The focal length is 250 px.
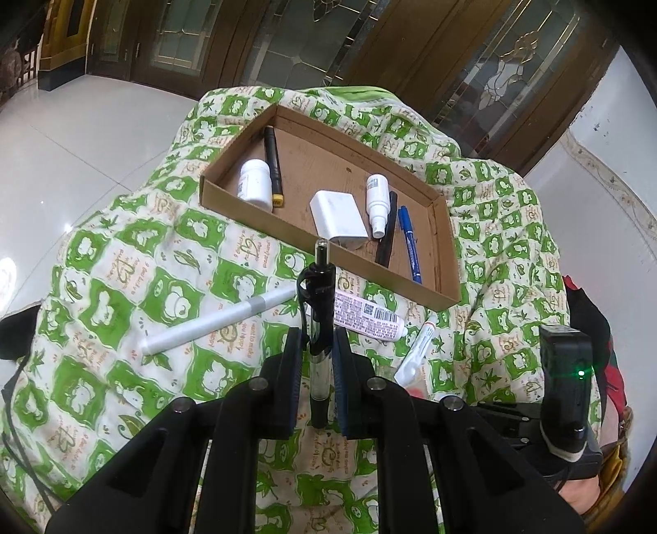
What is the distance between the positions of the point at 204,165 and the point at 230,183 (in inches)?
1.97

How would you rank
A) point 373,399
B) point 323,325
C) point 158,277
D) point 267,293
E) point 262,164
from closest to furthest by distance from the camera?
point 373,399 < point 323,325 < point 158,277 < point 267,293 < point 262,164

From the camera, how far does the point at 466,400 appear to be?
232 mm

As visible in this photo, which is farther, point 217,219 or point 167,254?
point 217,219

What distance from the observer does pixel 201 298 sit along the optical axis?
0.17m

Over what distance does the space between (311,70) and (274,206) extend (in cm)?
110.4

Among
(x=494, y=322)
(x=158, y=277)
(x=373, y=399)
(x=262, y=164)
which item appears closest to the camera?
(x=373, y=399)

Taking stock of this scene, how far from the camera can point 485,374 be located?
23.4 cm

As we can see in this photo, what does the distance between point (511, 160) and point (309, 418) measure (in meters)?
1.35

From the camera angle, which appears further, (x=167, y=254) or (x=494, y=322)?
(x=494, y=322)

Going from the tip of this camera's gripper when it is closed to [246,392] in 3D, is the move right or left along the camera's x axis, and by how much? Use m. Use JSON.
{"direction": "left", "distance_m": 0.022}

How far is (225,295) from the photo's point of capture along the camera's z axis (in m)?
0.18

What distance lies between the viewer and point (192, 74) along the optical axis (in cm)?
100.0

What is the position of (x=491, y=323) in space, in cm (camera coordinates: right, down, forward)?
(22.4, 6.8, 26.1)

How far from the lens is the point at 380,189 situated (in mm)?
297

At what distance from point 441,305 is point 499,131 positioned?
3.695 feet

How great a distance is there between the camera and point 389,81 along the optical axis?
0.85 metres

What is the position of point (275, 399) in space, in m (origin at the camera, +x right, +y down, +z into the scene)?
(-0.013, 0.041, 0.073)

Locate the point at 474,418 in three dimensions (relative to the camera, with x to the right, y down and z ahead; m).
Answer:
(0.046, 0.044, 0.054)

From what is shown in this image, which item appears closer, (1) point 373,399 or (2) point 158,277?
(1) point 373,399

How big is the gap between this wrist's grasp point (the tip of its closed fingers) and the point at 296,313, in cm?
7.1

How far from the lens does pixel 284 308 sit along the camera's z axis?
0.659 ft

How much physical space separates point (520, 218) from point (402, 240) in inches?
9.41

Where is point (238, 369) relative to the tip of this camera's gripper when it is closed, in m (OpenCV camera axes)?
(-0.053, 0.034, 0.028)

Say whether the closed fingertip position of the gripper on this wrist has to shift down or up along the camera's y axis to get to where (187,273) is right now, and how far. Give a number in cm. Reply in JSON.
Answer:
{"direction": "up", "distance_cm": 3.2}

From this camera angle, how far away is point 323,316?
0.11 meters

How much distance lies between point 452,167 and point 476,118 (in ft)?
2.93
